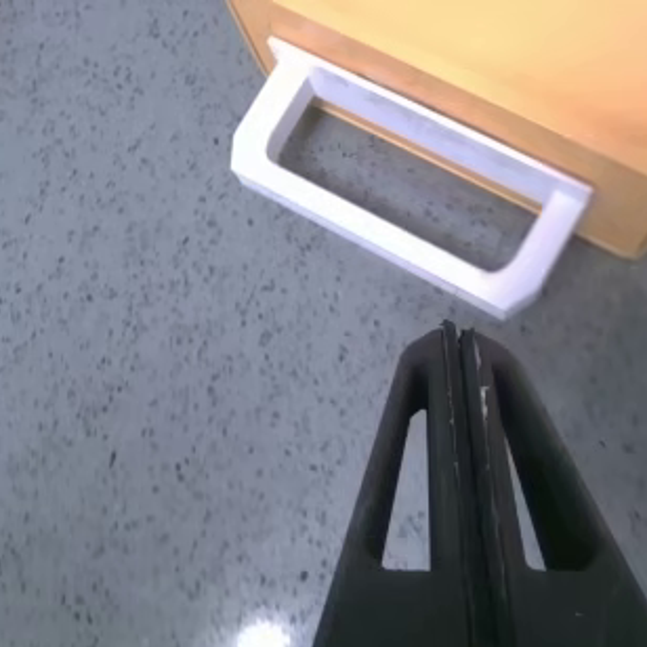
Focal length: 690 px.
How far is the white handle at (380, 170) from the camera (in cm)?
29.4
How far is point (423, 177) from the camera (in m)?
0.32
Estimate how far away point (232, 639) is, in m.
0.30
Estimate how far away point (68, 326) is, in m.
0.33
